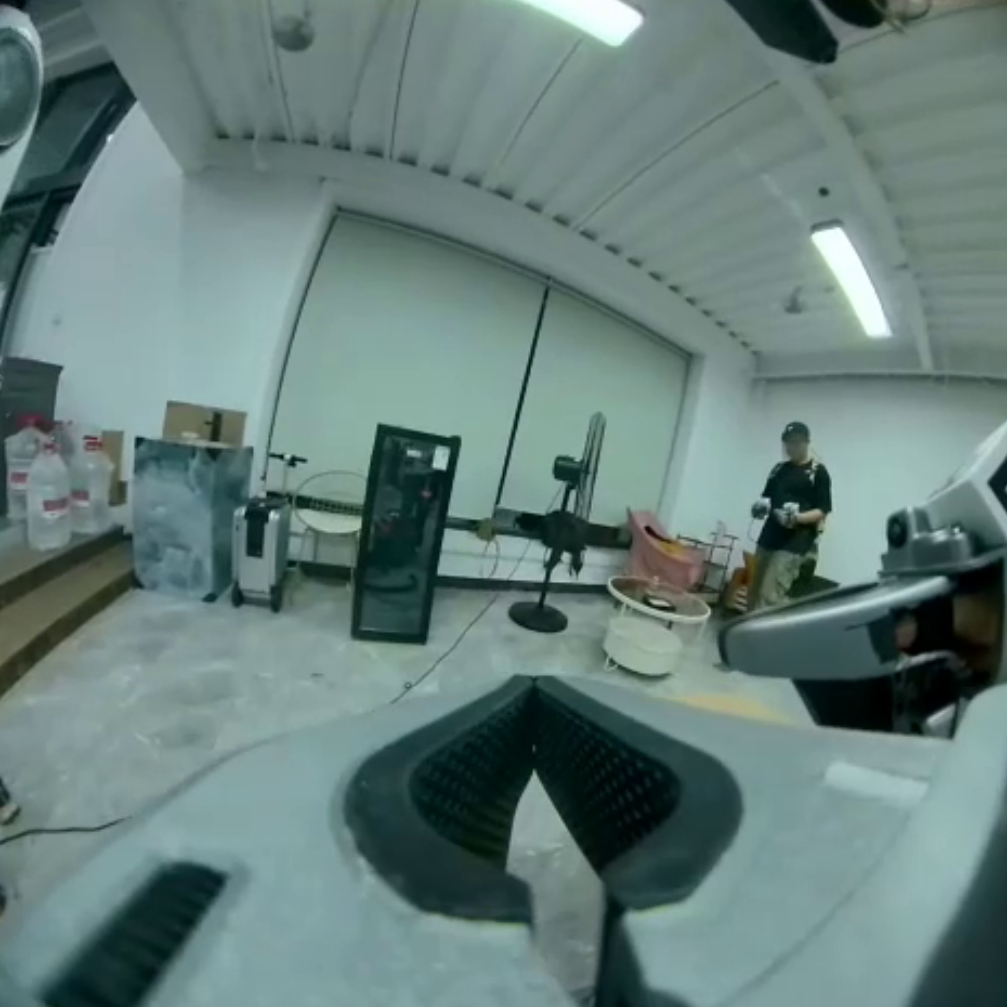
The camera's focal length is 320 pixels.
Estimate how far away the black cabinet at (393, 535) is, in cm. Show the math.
Physical size ≈ 37.9 cm
Opposite edges: (360, 530), (439, 543)
Size in the image = √((439 - 360)² + (543 - 530)²) = 80 px
Distance from the camera = focal length · physical size / size in the image = 320 · 37.9 / 80 = 151.6 cm
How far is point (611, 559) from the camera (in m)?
3.031
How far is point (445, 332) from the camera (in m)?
2.260
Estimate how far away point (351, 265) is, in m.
1.866
